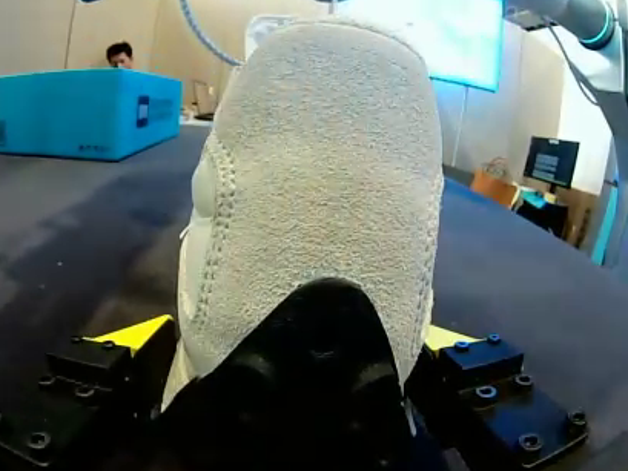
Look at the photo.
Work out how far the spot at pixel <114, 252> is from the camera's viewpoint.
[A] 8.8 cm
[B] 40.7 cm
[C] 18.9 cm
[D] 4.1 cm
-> C
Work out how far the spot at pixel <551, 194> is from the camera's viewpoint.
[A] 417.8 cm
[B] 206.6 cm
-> B
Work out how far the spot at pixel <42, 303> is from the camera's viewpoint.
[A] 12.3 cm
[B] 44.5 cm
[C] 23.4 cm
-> A
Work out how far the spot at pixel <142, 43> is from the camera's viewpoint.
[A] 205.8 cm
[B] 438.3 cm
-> A
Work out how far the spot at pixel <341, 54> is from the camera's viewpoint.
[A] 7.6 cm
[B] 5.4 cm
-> A
